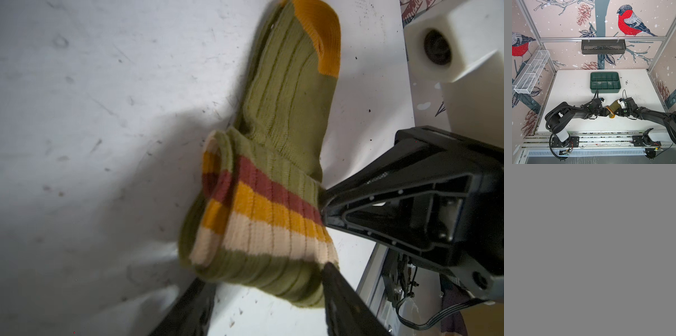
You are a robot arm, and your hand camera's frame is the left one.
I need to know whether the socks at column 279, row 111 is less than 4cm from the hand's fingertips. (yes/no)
No.

